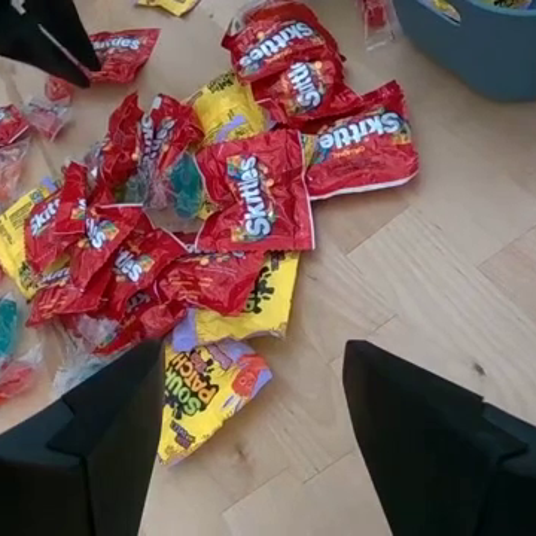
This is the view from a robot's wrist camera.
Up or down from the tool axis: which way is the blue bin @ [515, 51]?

up

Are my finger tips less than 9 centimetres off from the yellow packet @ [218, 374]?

no

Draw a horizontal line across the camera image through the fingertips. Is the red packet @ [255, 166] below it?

no

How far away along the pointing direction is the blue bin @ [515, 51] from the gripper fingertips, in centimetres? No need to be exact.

approximately 16 centimetres

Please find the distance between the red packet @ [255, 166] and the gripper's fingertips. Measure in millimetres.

approximately 217 millimetres

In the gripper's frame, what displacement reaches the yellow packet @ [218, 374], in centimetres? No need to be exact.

left 1 centimetre, down 9 centimetres, forward 14 centimetres

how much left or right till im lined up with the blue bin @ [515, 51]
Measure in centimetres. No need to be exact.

right 14 centimetres

